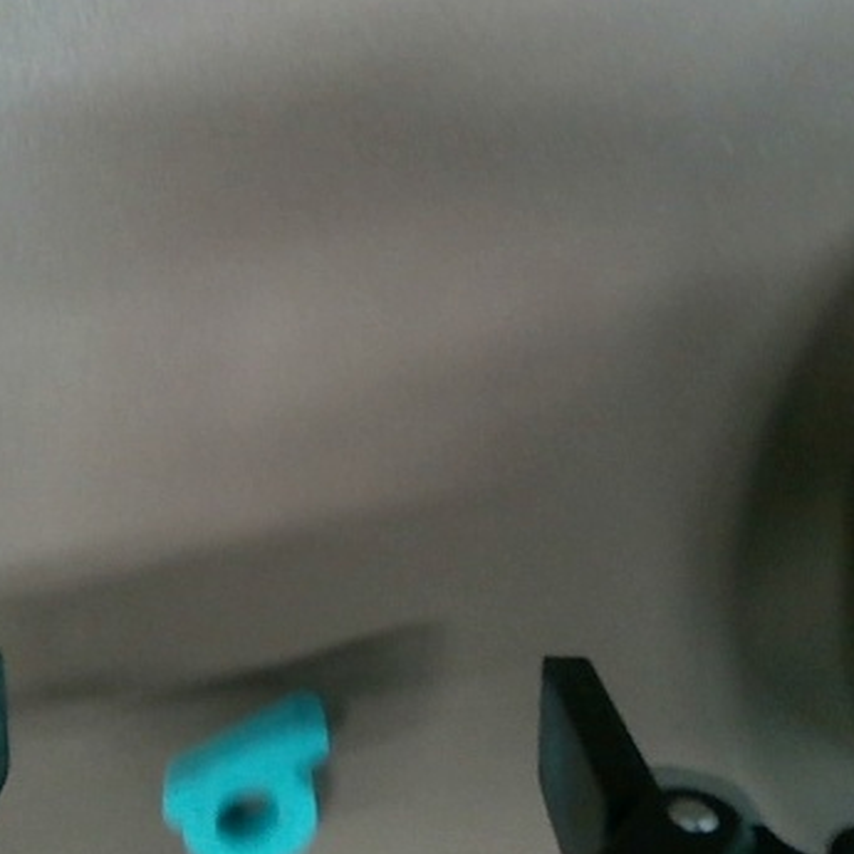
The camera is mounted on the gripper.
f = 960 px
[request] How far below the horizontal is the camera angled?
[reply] 67 deg
